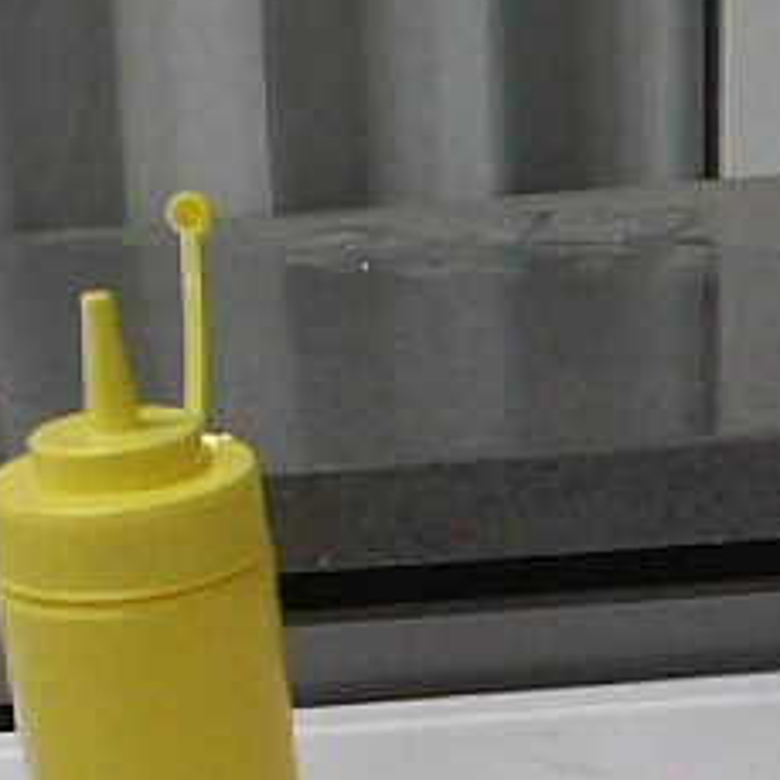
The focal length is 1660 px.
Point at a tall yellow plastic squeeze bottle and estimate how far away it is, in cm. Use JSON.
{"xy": [127, 519], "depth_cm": 33.2}
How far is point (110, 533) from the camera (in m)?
0.33
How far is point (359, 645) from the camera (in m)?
0.60
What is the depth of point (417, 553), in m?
0.58
